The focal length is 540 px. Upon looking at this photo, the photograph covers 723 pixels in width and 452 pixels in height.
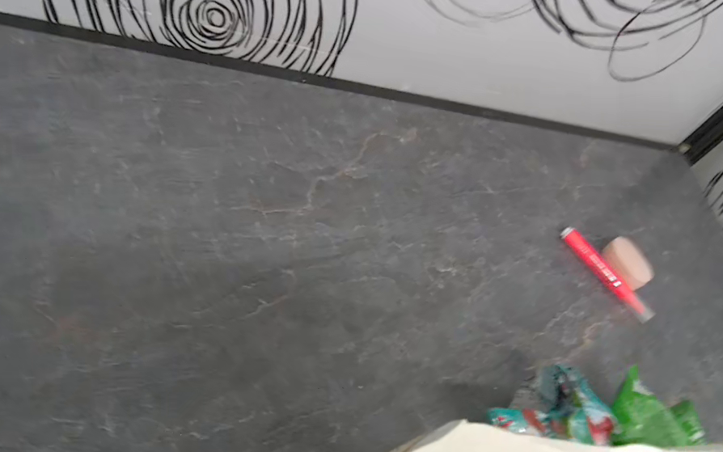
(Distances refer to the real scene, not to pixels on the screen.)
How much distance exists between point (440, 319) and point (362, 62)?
32.6cm

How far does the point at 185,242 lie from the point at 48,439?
176 mm

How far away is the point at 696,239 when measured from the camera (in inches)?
29.75

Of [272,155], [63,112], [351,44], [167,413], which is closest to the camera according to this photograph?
[167,413]

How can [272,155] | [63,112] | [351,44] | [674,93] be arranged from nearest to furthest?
[63,112], [272,155], [351,44], [674,93]

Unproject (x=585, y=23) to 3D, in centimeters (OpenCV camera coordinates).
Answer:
(27.3, -22.7, 70.0)

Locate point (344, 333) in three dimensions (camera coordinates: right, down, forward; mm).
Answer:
(-15, 90, 468)

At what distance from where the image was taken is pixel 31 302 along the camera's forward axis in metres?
0.39

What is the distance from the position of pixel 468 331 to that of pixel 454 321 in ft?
0.06

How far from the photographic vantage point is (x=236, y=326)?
434 mm

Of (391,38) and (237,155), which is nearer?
(237,155)

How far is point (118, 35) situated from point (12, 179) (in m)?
0.22

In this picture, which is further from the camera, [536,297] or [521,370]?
[536,297]

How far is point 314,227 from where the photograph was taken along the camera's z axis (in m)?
0.52

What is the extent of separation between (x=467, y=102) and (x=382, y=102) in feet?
0.52

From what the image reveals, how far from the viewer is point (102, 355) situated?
38.2cm

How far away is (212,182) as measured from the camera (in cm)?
50.3

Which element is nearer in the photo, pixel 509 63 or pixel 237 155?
pixel 237 155

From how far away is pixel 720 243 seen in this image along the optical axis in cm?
77.1

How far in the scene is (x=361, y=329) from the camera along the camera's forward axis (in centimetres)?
47.6

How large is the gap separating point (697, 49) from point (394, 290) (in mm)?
560

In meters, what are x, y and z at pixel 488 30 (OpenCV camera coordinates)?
(0.152, -0.214, 0.682)

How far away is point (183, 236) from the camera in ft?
1.51
